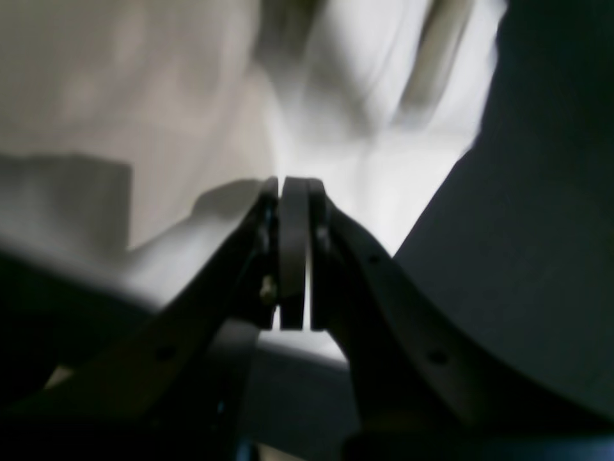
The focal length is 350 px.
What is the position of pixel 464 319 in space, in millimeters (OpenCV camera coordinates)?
(112, 64, 252)

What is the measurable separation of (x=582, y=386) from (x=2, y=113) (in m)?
0.455

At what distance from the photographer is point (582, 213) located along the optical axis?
0.262 metres

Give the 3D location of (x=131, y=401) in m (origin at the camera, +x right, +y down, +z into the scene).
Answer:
(-0.024, 0.023, 0.047)

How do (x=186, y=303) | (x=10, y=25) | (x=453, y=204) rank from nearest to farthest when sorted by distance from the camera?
1. (x=186, y=303)
2. (x=10, y=25)
3. (x=453, y=204)

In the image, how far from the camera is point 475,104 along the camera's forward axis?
208 mm

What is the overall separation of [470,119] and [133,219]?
0.195 m

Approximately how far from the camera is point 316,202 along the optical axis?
0.099m

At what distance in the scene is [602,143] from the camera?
0.819ft

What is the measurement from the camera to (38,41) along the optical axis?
0.138 meters

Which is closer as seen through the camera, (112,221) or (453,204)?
(112,221)

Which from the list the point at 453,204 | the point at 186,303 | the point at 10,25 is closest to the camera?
the point at 186,303

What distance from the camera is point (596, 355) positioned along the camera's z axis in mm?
312

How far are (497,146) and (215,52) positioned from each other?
6.91 inches

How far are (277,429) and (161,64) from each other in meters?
0.222

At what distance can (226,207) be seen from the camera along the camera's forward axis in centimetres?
17.5

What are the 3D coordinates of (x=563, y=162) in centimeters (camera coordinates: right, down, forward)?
(17.6, -4.6, 24.3)

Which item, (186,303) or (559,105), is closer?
(186,303)

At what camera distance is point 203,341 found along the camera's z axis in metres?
0.059

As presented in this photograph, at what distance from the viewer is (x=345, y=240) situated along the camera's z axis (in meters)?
0.086

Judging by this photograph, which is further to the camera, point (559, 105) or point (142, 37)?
point (559, 105)

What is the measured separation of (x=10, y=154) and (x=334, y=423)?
0.788 feet

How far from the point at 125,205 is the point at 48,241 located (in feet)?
0.123
